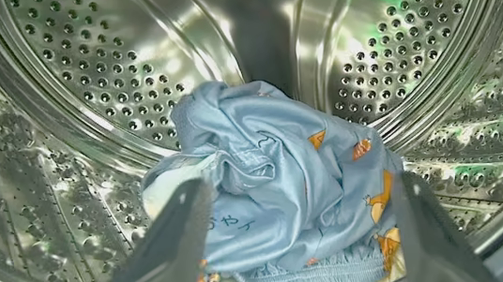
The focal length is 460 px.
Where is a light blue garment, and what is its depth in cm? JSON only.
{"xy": [296, 185], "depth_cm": 28.5}
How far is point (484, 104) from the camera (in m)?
0.41
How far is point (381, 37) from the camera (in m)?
0.45
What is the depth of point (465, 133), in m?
0.41
